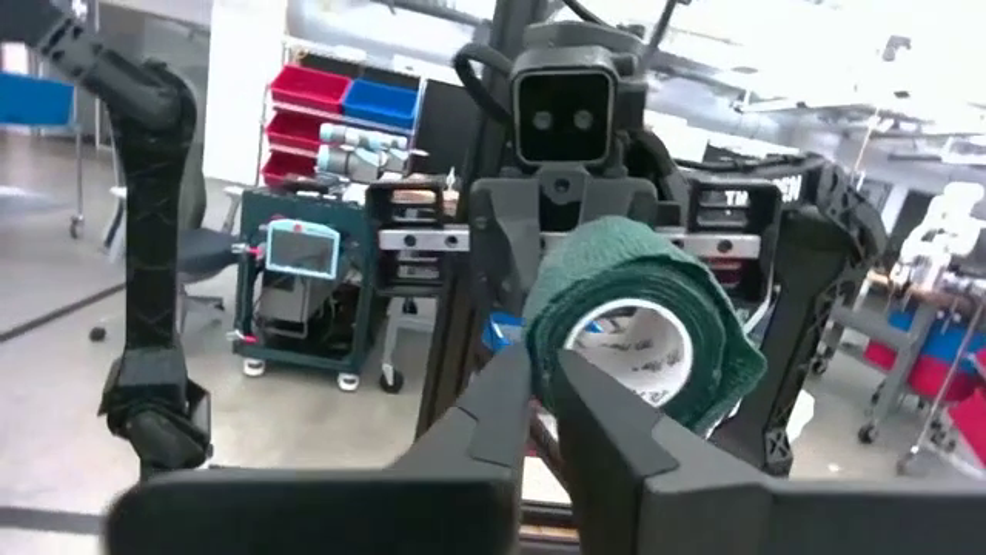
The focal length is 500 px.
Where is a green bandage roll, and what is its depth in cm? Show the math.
Pixel: (613, 267)
Endpoints: (526, 304), (745, 338)
Apparent span = √((745 − 526)² + (338 − 304)²) = 222 px
True span ≈ 5.2 cm
Depth = focal length × true span / apparent span = 500 × 5.2 / 222 = 11.7 cm
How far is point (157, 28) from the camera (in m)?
4.176
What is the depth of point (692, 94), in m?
4.724
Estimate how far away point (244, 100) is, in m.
4.245
